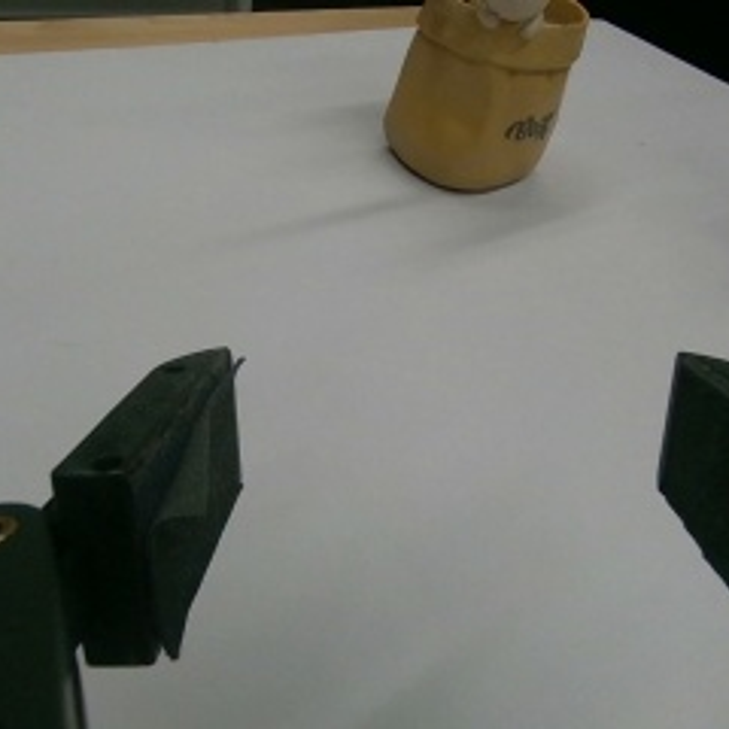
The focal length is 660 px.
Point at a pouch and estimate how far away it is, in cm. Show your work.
Position in the image: (484, 95)
Opposite edges: (406, 60), (556, 110)
Size in pixels = √((556 - 406)² + (110 - 60)²) = 158 px
Real size ≈ 7.3 cm
Distance = focal length · real size / size in pixels = 660 · 7.3 / 158 = 30.5 cm
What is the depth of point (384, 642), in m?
0.15
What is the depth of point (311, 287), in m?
0.24
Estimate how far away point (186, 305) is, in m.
0.23
